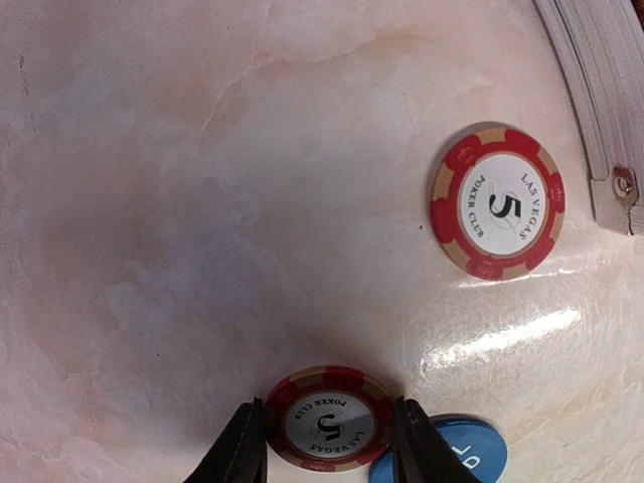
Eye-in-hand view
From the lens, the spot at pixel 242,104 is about 8cm away.
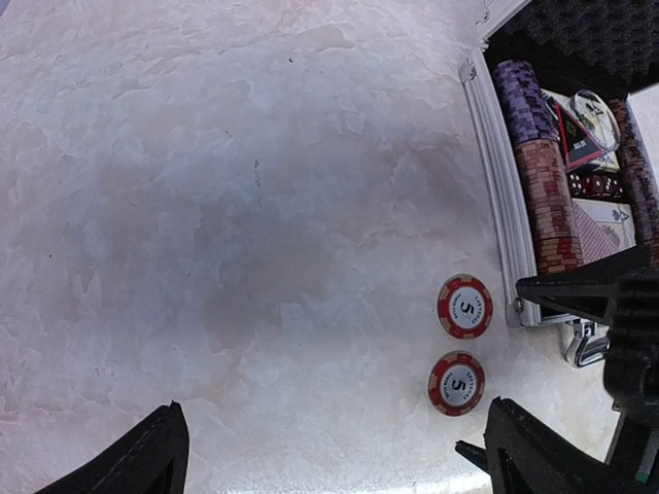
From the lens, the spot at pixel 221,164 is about 21cm away.
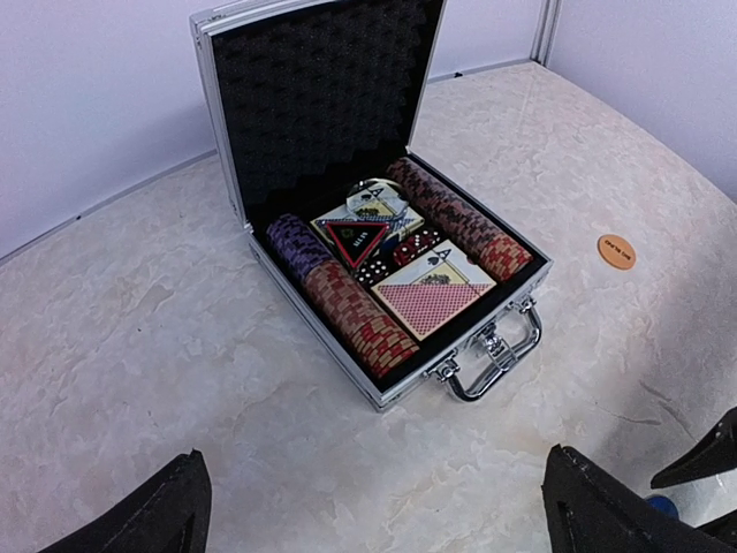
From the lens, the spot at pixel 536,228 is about 42cm away.
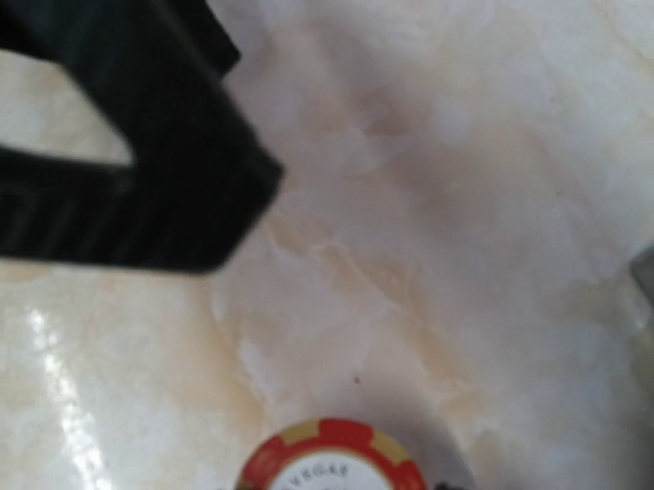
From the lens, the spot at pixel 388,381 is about 13cm away.
